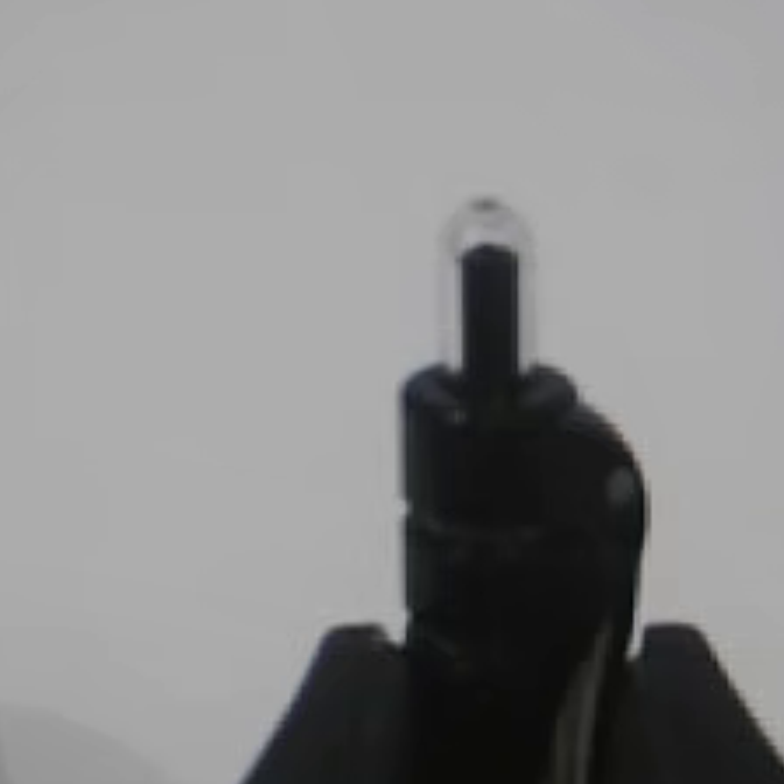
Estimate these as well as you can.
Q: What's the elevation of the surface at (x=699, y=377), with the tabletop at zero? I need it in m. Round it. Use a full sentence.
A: Relative to the tabletop, the height of the surface at (x=699, y=377) is 0.00 m.
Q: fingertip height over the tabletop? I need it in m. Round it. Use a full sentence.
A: To bring its tips level with the tabletop, the hand must descend 0.22 m.
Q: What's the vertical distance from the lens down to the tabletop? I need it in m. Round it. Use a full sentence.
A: The camera is 0.31 m above the tabletop.
